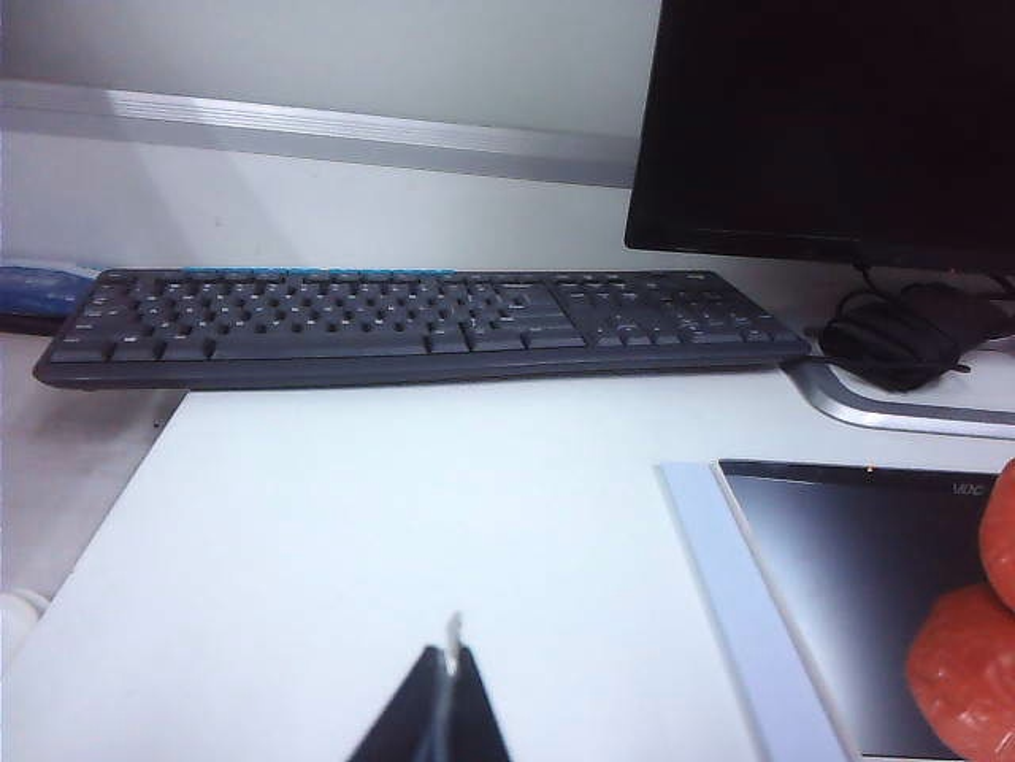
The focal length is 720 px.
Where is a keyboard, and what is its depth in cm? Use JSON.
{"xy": [414, 318], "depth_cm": 43.3}
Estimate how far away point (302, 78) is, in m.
0.529
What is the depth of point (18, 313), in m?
0.510
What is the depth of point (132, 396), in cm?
45.6
